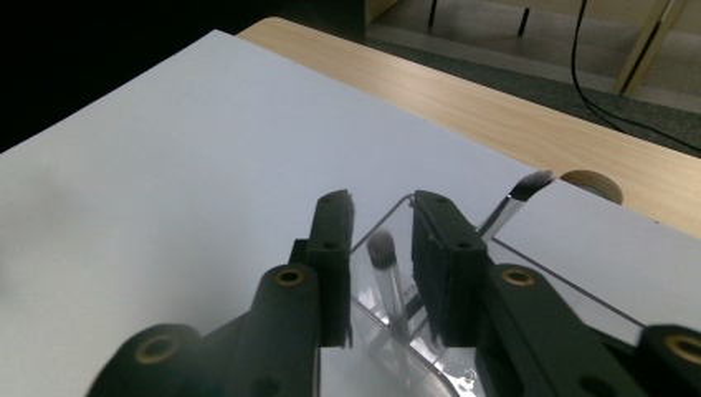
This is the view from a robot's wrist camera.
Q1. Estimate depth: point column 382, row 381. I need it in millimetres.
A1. 220 millimetres.

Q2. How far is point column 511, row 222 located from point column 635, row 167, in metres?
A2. 0.141 metres.

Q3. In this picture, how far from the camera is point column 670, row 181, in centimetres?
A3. 29.7 centimetres.

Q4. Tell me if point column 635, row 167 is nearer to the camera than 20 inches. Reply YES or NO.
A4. YES.

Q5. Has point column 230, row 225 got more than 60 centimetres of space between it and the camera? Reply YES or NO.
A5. NO.

